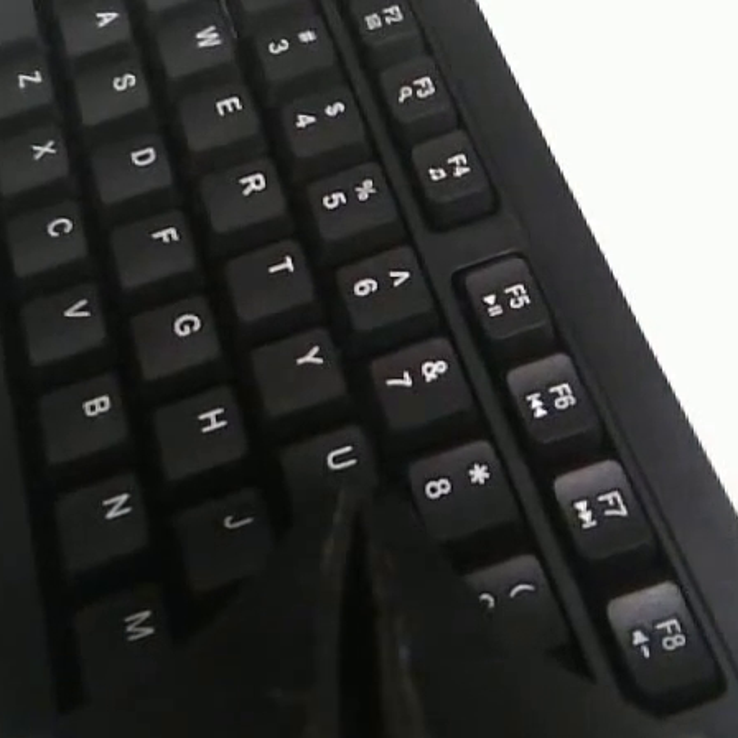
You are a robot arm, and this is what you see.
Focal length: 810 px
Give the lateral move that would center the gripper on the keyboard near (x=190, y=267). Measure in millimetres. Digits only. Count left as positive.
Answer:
29
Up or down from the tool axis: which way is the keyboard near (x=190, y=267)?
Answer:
up
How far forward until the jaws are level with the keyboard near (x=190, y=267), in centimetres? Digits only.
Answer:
4.5
